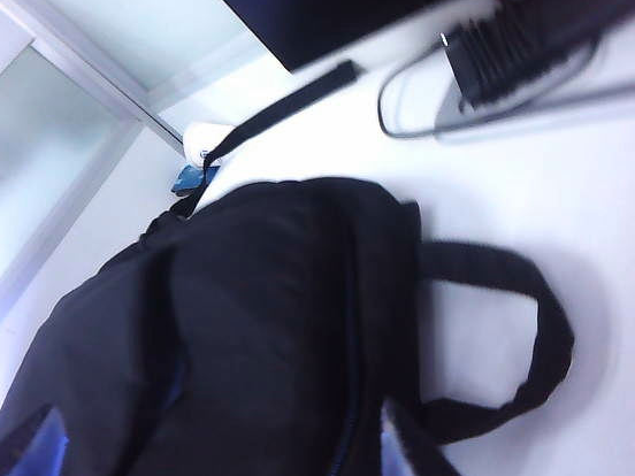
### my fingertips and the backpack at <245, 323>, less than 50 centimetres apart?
Yes.

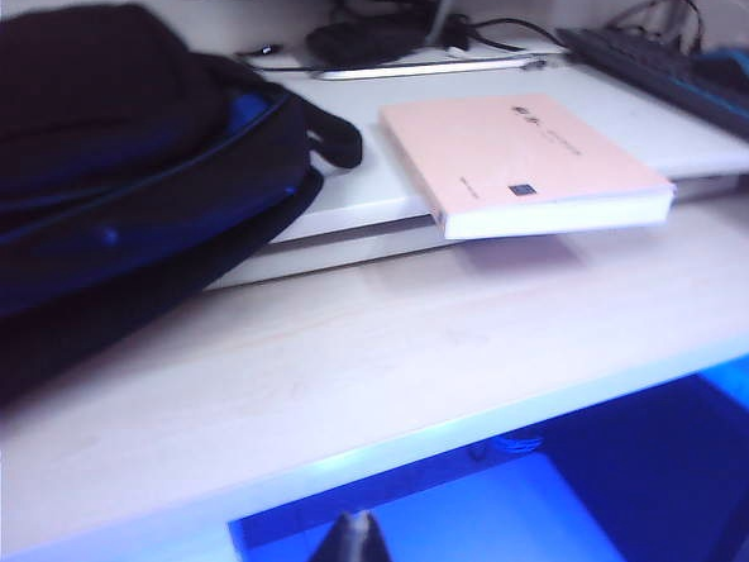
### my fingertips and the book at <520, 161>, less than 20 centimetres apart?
No.

